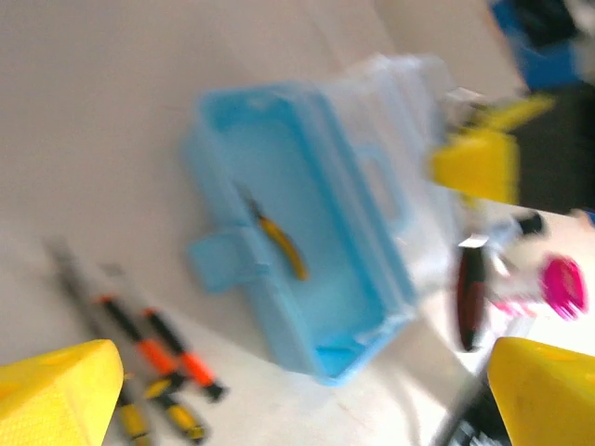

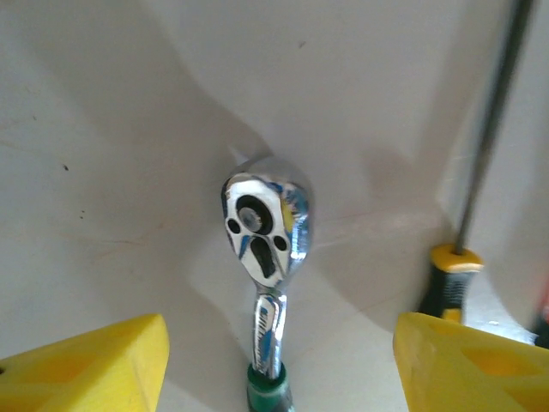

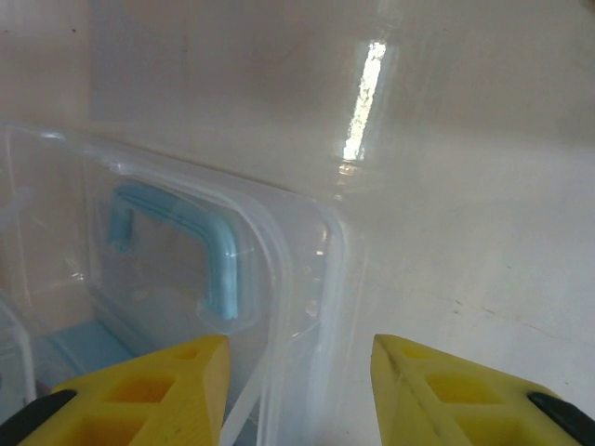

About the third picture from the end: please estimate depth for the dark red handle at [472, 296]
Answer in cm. Looks like 20.0 cm.
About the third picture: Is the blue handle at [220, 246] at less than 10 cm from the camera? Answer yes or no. no
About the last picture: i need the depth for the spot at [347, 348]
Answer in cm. The depth is 15.6 cm.
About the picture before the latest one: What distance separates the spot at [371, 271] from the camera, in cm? It's roughly 13.2 cm from the lens.
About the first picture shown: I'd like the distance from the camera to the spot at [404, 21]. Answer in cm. I'd estimate 69.0 cm.
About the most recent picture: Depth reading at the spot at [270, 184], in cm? It's roughly 16.7 cm from the lens.
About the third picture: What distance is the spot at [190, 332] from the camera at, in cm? Around 23.1 cm.
